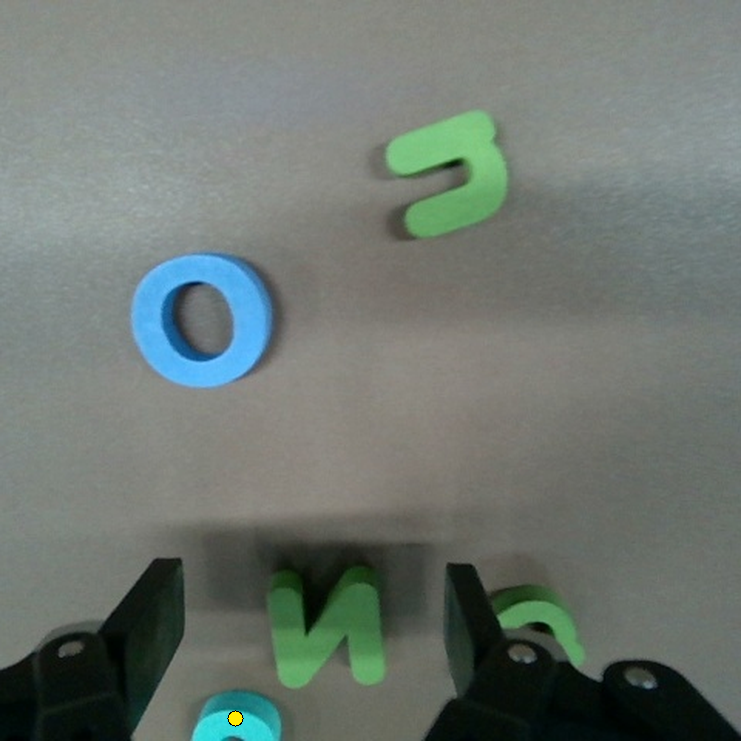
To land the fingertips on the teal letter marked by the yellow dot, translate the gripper 22 millimeters left, 32 millimeters down and 2 millimeters back.
